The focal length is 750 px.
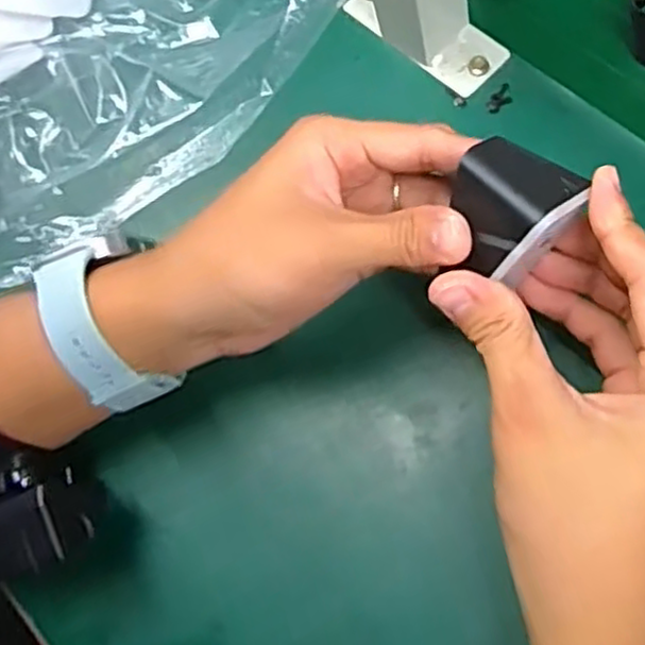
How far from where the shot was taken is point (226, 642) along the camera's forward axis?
35.2cm

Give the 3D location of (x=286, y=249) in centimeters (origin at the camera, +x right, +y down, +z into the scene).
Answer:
(-1.1, -2.7, 27.0)

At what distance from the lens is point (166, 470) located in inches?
14.83

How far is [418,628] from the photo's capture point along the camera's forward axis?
0.34 meters

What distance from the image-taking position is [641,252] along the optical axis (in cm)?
23.0

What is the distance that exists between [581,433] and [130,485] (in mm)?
220

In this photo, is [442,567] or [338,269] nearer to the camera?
[338,269]

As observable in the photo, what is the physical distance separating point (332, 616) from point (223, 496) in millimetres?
70

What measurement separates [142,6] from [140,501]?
0.894 ft

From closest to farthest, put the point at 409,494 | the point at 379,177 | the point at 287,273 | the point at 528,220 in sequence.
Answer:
the point at 528,220 < the point at 287,273 < the point at 379,177 < the point at 409,494

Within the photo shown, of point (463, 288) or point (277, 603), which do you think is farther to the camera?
point (277, 603)

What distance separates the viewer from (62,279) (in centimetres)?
31.5

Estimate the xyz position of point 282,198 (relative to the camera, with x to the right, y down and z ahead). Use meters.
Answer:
(-0.014, -0.046, 0.278)

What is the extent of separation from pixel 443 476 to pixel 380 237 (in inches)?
5.12

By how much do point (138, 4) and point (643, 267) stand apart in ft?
1.13

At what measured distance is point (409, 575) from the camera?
0.34 meters

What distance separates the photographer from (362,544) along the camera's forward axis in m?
0.35

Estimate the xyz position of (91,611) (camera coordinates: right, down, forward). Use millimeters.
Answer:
(-90, 114, 367)

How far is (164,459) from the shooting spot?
0.38 metres

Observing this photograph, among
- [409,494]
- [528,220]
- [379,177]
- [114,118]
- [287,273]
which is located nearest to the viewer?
[528,220]

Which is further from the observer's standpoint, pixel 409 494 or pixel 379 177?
pixel 409 494

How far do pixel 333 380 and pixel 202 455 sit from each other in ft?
0.22

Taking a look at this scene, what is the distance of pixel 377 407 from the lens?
0.36 metres
